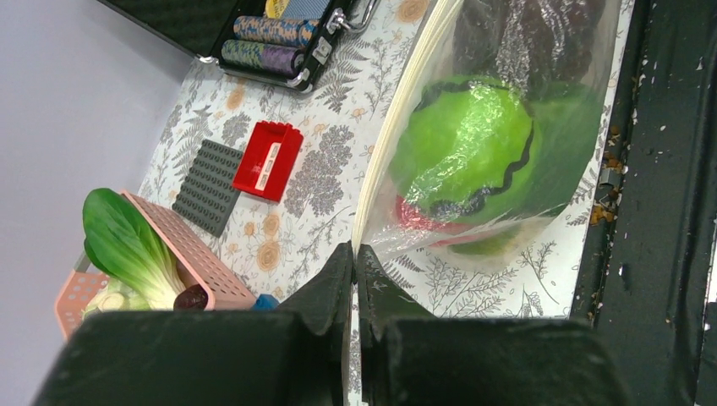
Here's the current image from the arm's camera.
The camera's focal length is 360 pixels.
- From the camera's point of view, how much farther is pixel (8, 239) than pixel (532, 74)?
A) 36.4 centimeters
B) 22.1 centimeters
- A)
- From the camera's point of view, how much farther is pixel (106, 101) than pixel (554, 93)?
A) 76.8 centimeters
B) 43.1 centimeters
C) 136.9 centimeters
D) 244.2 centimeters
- B)
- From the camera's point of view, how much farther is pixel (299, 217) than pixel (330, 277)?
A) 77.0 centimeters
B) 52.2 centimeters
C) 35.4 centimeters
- C)
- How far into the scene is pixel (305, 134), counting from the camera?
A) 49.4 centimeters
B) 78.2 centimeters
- A)
